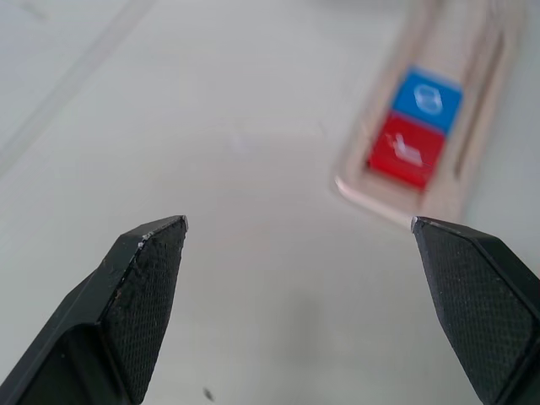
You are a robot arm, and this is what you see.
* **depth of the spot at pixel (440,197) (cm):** 16
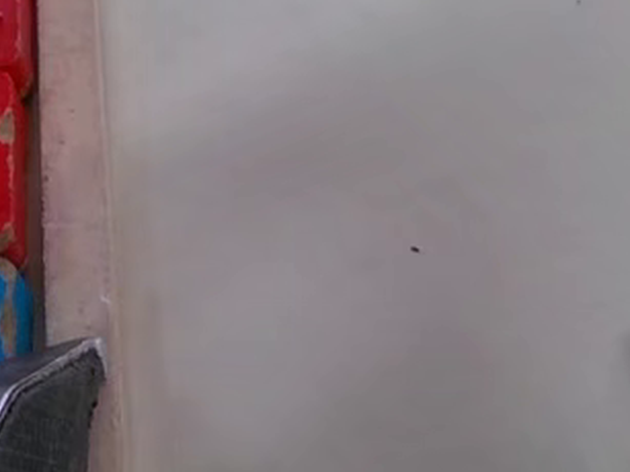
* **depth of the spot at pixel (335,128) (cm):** 14
